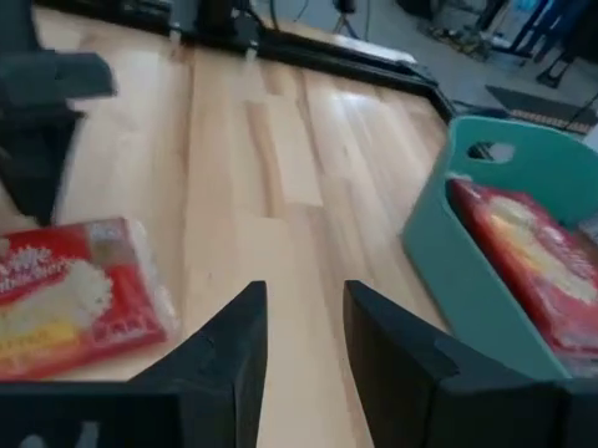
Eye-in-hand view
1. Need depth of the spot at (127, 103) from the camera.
40.8 cm
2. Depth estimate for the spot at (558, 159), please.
40.5 cm
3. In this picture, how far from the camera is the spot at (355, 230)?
39.0 cm
